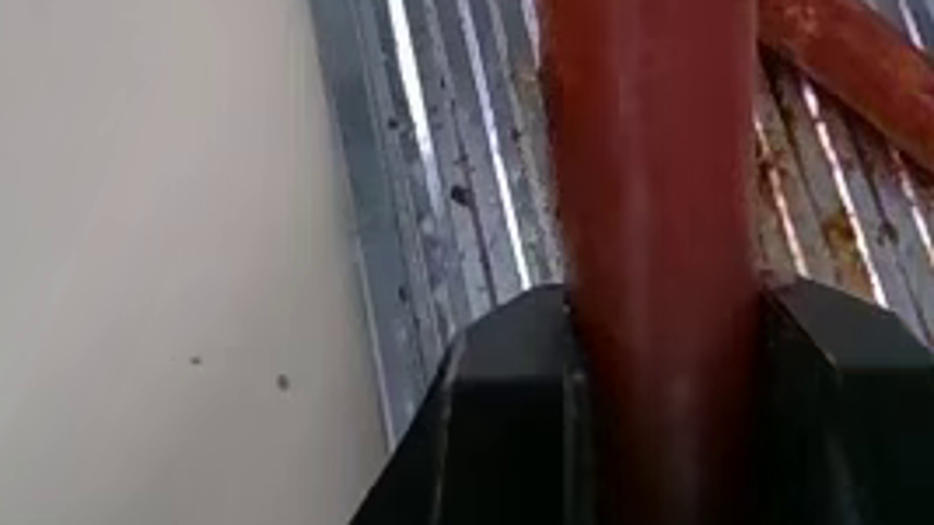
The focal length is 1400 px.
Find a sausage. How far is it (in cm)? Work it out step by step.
Position in the image: (816, 22)
Edges: (832, 92), (891, 23)
Apparent span = √((891 − 832)² + (92 − 23)²) = 91 px
Actual span ≈ 1.7 cm
Distance from the camera = focal length × actual span / apparent span = 1400 × 1.7 / 91 = 26.2 cm
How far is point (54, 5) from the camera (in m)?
0.28
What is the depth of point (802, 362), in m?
0.08
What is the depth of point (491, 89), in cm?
26.6
